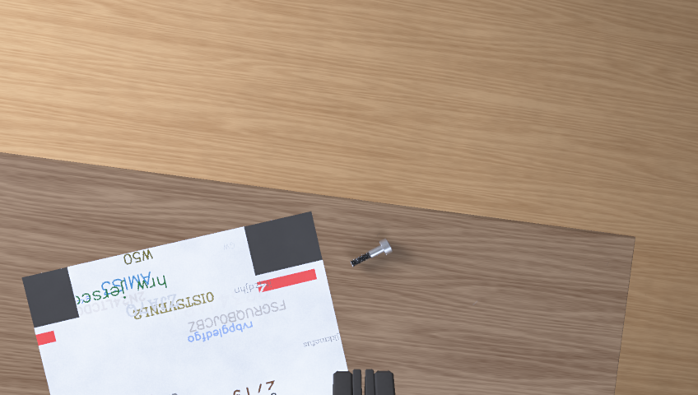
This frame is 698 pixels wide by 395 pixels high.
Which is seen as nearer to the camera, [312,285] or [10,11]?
[312,285]

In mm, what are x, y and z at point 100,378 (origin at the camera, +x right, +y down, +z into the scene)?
(-178, 130, 320)

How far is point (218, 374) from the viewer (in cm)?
32.5

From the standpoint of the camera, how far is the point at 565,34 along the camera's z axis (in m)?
1.303

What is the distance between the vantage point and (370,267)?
1.091 feet

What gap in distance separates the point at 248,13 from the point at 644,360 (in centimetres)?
153.8

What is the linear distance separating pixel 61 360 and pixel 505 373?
32.7cm

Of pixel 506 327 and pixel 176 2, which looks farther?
pixel 176 2

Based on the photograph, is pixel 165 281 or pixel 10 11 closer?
pixel 165 281

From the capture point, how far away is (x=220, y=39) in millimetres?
1237

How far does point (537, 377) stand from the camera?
34.2cm

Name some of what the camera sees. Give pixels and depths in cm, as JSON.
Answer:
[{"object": "bolt", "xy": [374, 253], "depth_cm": 32.4}]

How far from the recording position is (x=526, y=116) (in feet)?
4.257

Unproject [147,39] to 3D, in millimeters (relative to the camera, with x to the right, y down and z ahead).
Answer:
(-554, -434, 1224)

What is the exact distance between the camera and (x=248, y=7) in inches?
48.86

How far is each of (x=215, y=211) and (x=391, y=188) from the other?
3.197ft

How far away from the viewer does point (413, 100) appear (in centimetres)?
127.5

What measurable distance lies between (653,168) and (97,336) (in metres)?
1.492
